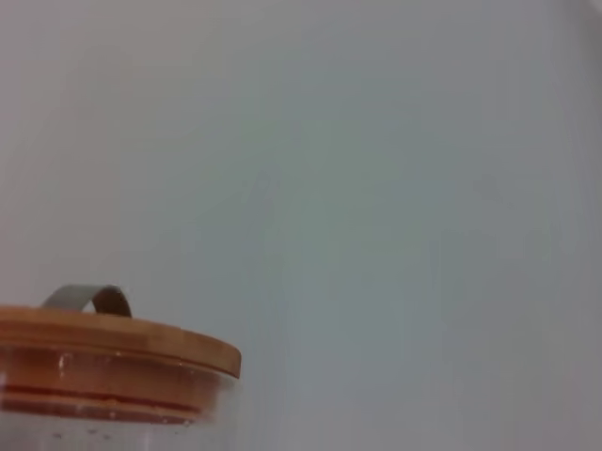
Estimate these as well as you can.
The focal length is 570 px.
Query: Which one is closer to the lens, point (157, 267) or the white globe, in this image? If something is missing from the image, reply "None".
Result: None
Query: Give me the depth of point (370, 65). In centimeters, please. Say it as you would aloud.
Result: forty-nine centimetres
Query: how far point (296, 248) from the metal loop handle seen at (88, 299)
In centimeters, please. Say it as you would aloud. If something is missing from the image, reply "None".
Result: twenty centimetres
